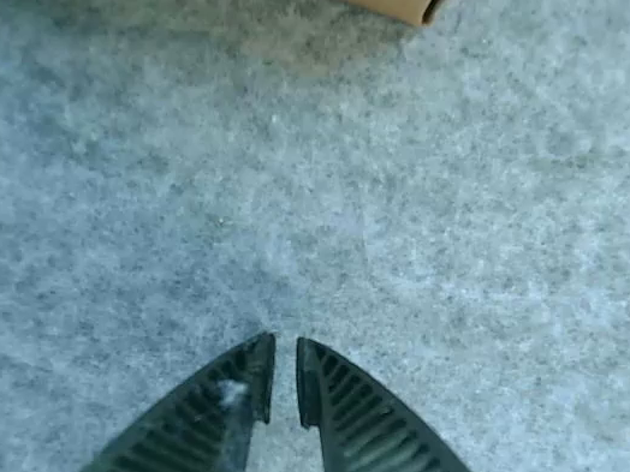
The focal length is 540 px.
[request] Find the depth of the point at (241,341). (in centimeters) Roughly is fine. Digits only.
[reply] 13
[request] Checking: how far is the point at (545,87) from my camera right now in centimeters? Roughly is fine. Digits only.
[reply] 15
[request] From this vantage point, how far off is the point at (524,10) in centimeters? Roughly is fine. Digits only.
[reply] 15
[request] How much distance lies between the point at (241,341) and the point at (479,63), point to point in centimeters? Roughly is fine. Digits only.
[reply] 10
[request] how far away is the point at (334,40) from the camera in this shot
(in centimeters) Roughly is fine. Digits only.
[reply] 14
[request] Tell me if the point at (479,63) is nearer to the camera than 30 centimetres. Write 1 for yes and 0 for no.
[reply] 1
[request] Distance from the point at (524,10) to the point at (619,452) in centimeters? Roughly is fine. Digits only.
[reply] 12
